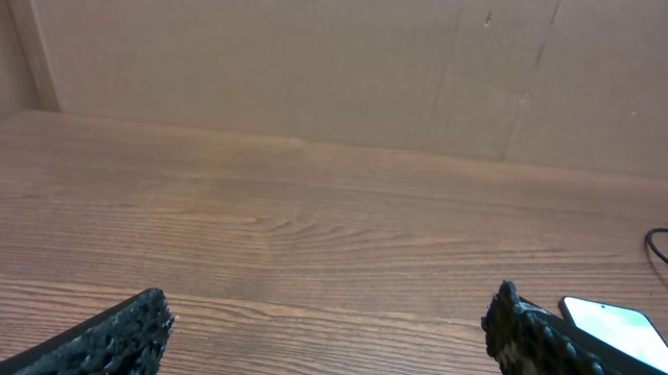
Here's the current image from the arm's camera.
Input: what's the forward distance to the phone from the fingertips along the tool axis
Output: Looking down the gripper's axis, the fingertips are behind the phone by 15.0 centimeters.
Input: how do i move the hand so it points straight at the phone, left/right and up/down
Output: Before approaching the phone, the arm must first move 25.9 centimeters to the right and 17.4 centimeters down.
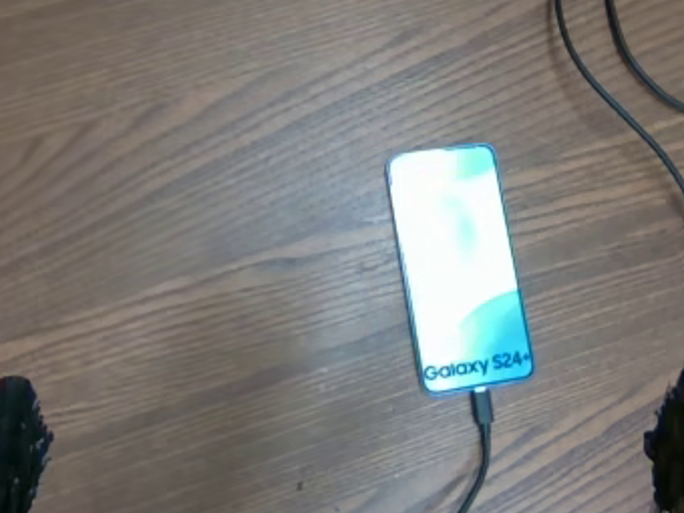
Input: what's the forward distance to the phone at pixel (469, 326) from the fingertips along the tool axis
Output: Looking down the gripper's axis, the fingertips are behind the phone by 27.2 centimeters.
